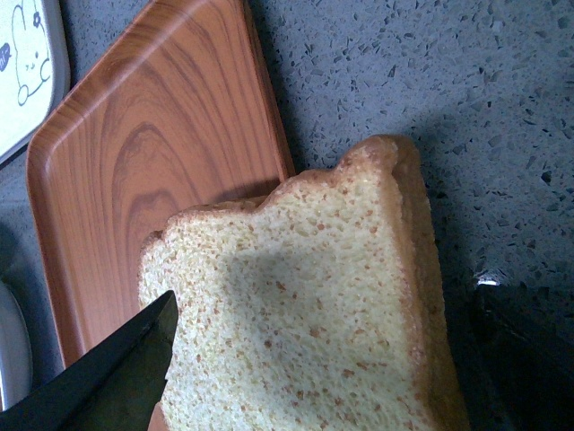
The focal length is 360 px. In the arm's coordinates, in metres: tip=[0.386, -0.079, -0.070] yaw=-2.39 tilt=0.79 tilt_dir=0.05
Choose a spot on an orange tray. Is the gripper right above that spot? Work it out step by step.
Orange tray: pixel (143, 162)
Where the gripper would land: (315, 299)
Gap right in the picture ≈ -0.118 m
Gap up in the picture ≈ 0.046 m
Picture right, in the arm's axes = (cos(yaw), sin(yaw)) = (cos(-2.39), sin(-2.39)) = (-0.731, -0.683)
Picture up, in the arm's axes = (-sin(yaw), cos(yaw)) = (0.683, -0.731)
Move = gap right * picture right + gap up * picture up = -0.118 * (-0.731, -0.683) + 0.046 * (0.683, -0.731) = (0.118, 0.047) m
New position = tip + move = (0.386, -0.079) + (0.118, 0.047) = (0.504, -0.032) m
Length of the move = sqrt(0.118^2 + 0.047^2) = 0.127 m
Lined up (within 0.02 m)? 0.127 >= 0.02, so no
